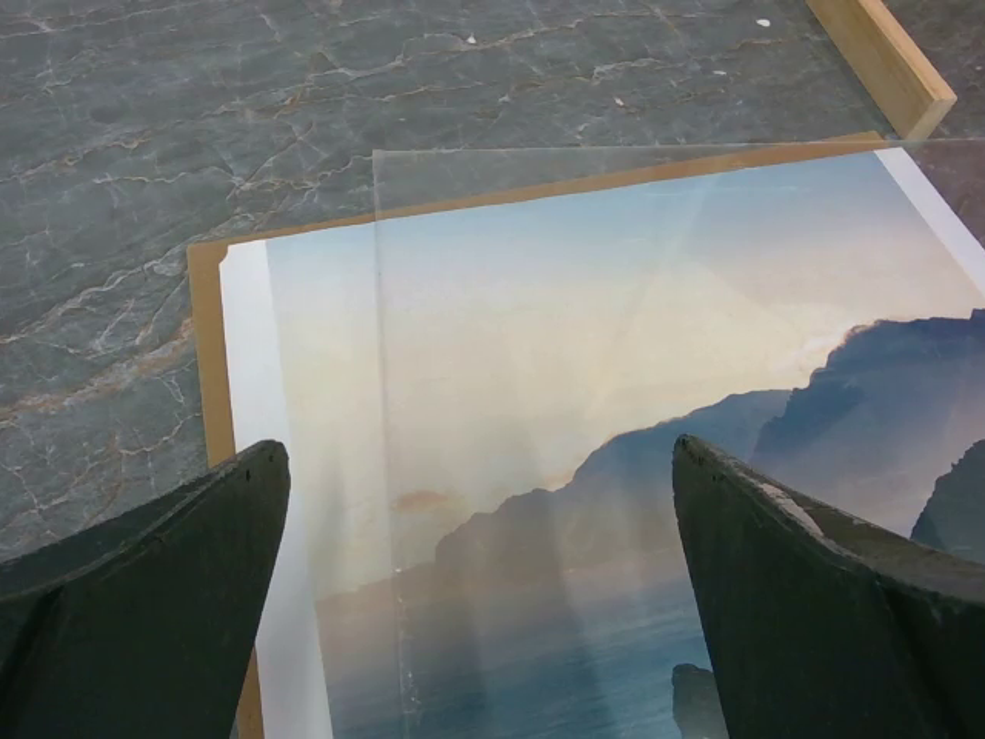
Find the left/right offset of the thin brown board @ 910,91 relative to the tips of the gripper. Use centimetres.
19.6cm right

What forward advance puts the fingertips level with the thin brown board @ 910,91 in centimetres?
around 20.7cm

